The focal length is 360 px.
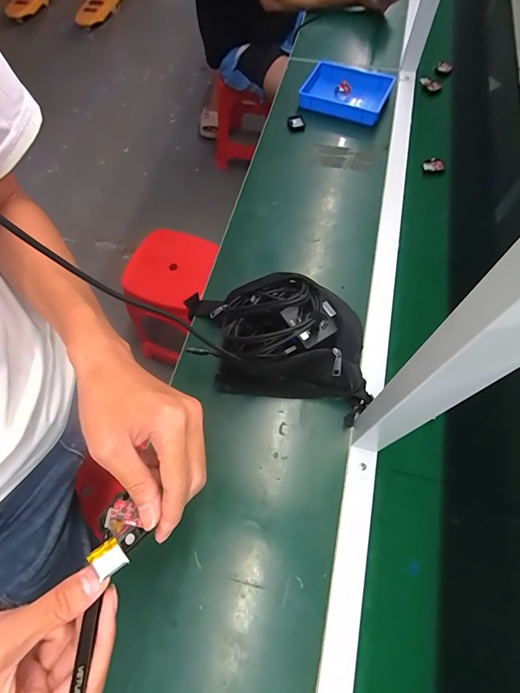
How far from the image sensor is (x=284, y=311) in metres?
0.53

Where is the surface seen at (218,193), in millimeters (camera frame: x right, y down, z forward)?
(-195, -722, 1702)

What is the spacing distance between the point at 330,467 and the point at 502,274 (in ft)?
1.23

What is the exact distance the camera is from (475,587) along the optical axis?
2.538ft

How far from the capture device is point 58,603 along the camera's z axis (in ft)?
0.72

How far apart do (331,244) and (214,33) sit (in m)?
1.10

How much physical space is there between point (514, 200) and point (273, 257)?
994 mm

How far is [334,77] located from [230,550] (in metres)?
1.04

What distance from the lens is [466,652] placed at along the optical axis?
0.72 m

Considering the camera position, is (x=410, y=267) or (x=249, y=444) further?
(x=410, y=267)

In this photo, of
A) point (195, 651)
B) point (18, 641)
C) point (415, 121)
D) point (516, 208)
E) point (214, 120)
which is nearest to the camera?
point (18, 641)

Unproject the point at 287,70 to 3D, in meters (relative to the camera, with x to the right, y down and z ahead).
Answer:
(0.071, -0.713, 0.932)

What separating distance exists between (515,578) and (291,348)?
27.86 inches

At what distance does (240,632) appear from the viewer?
1.473 feet

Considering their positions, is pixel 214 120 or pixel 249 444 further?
pixel 214 120

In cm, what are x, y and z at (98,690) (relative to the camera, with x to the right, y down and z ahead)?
(-9.6, 20.4, 21.4)

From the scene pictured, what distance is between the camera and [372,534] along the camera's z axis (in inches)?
19.02

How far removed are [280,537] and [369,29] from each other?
1260mm

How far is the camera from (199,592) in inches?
18.33

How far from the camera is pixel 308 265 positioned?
2.252 ft

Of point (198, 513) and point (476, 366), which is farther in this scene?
point (198, 513)

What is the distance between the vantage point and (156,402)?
0.25m

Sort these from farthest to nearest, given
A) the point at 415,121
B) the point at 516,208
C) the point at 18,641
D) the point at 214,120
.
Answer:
the point at 214,120, the point at 516,208, the point at 415,121, the point at 18,641
